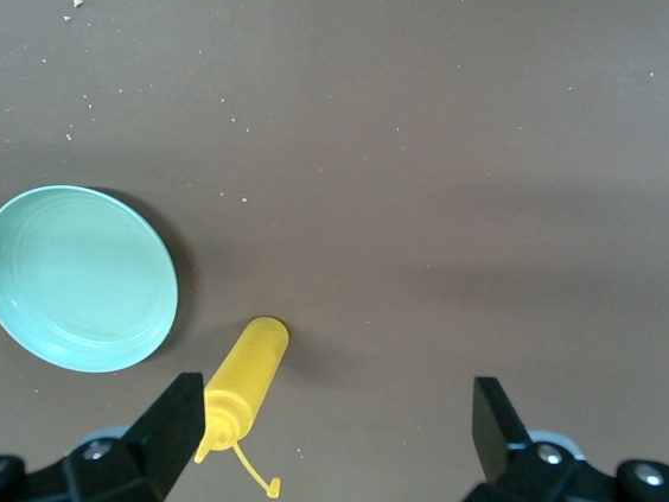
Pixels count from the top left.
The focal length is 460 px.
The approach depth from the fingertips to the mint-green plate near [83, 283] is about 31.0 centimetres.
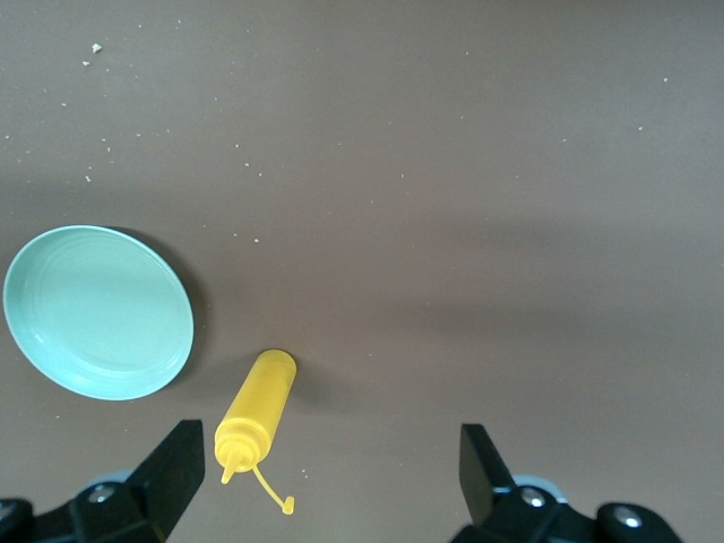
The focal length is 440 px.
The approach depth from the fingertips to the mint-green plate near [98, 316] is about 31.8 centimetres.
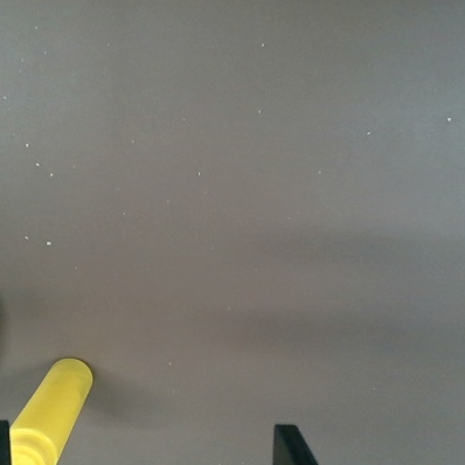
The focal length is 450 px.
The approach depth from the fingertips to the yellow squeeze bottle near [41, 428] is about 19.4 centimetres.
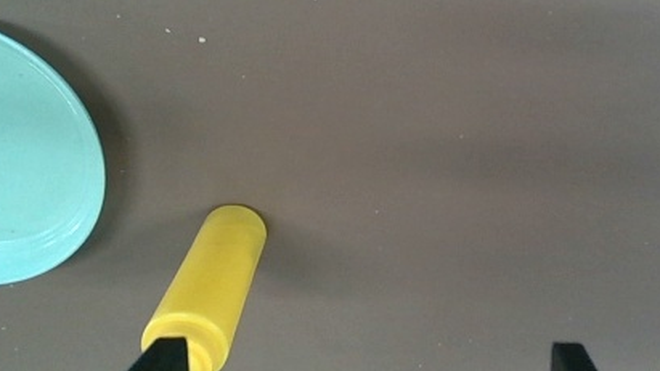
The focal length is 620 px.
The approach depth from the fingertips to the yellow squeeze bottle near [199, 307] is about 18.6 centimetres.
